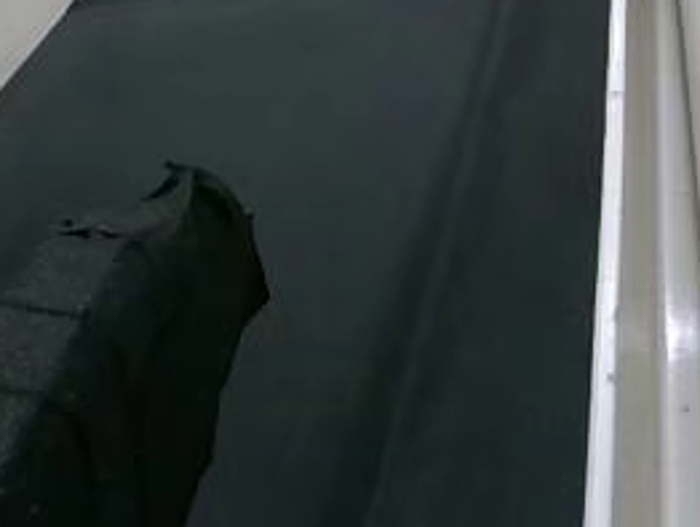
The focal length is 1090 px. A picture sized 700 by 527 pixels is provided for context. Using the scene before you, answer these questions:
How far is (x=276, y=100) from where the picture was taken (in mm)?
269

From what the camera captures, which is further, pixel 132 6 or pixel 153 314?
pixel 132 6

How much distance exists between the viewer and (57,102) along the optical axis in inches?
12.28

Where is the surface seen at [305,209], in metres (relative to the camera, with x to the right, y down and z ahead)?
(-0.008, -0.011, 0.230)

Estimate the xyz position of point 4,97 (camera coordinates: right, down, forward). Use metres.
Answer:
(-0.098, -0.048, 0.327)

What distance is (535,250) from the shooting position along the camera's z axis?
19.5 centimetres

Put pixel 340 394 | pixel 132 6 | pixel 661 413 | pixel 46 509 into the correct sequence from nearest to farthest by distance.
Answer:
pixel 46 509
pixel 661 413
pixel 340 394
pixel 132 6

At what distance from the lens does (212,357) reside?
9.7 centimetres

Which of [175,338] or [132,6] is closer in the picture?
[175,338]

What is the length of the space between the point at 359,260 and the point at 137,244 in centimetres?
12.6

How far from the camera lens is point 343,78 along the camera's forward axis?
265 mm

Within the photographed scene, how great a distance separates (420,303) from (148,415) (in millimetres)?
115

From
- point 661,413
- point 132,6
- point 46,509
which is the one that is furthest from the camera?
point 132,6

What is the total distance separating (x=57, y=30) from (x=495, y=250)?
0.668 feet

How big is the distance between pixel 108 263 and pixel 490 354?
4.21 inches

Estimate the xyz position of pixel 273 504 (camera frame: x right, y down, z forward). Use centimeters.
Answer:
(-1.1, 3.7, 17.6)

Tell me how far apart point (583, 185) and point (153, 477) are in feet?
0.45

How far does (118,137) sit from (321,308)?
0.341 feet

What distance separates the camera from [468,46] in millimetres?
255

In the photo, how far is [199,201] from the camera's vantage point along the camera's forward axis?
0.314 feet

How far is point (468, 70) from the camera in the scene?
247 mm

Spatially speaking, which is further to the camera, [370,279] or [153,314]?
[370,279]

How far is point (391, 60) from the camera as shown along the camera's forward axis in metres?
0.26
